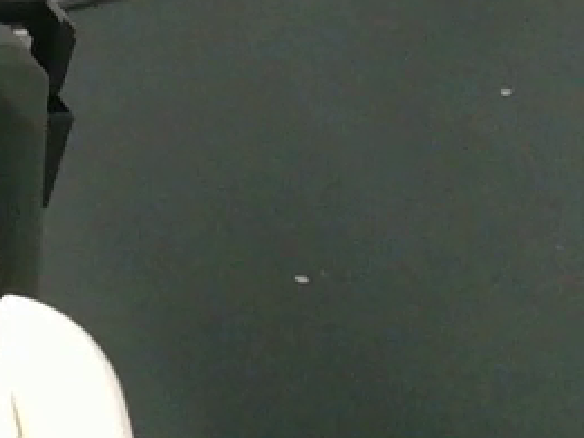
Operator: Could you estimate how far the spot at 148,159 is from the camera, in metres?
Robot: 0.614m.
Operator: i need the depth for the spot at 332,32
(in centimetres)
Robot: 71.9cm.
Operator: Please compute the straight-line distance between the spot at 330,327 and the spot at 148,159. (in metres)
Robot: 0.157m.
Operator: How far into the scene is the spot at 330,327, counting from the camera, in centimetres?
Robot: 55.8cm.
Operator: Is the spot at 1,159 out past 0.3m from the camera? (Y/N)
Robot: N.
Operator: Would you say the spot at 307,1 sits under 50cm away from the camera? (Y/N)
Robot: N.
